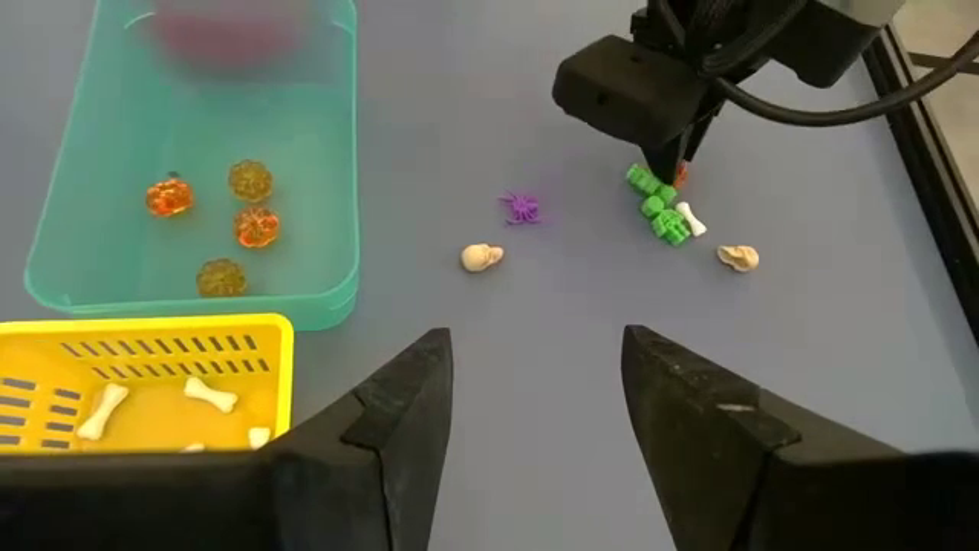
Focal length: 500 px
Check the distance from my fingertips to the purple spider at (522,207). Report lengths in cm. 21 cm.
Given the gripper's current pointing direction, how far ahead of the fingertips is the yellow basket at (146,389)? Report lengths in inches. 4 in.
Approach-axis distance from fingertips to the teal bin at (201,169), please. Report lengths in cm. 20 cm.
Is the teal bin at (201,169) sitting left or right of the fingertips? Left.
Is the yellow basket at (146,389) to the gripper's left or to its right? Left.
